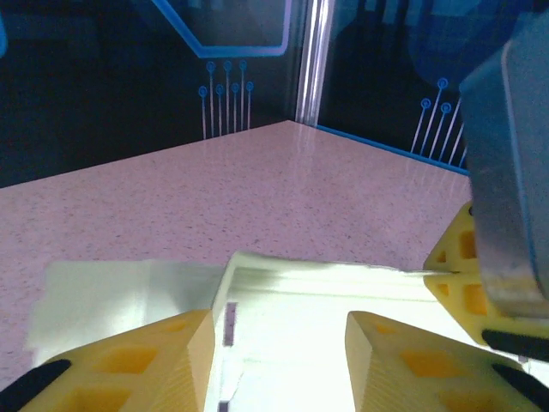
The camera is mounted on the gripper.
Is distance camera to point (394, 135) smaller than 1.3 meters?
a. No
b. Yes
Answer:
b. Yes
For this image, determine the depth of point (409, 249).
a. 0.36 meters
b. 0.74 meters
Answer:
a. 0.36 meters
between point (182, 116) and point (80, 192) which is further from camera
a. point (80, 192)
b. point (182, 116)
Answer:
b. point (182, 116)
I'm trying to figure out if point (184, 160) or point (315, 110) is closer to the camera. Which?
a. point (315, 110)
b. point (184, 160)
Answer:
b. point (184, 160)
